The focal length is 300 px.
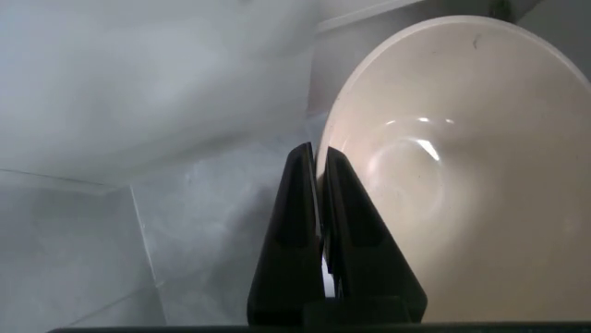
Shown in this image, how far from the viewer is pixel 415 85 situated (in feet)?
0.501

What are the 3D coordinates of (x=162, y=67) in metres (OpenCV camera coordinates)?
(-0.115, -0.089, 0.262)

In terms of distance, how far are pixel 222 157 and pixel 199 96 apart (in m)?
0.383

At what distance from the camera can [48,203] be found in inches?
17.65

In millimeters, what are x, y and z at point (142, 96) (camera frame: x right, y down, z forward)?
(-149, -72, 293)

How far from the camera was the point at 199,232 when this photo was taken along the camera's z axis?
27.21 inches

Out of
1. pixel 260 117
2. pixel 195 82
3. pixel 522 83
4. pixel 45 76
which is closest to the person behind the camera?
pixel 522 83

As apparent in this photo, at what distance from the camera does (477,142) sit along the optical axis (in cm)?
16.7

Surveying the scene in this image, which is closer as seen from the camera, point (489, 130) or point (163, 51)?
point (489, 130)

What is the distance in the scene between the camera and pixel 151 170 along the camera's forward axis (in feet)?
1.801

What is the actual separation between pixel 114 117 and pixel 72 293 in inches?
12.14

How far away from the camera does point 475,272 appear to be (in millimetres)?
158

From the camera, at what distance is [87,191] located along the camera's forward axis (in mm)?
524

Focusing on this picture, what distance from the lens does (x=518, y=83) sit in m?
0.142

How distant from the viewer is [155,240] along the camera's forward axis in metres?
0.684

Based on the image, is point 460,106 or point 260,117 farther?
point 260,117

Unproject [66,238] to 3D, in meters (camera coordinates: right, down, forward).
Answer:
(-0.357, 0.107, 0.463)

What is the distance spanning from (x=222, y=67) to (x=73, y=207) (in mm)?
397

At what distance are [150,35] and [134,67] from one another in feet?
0.132

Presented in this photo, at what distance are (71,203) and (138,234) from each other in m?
0.205

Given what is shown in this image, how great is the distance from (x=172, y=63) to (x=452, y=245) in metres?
0.255

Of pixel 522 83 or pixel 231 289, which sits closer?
pixel 522 83

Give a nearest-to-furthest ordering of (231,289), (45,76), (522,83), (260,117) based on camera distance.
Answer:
(522,83), (45,76), (260,117), (231,289)
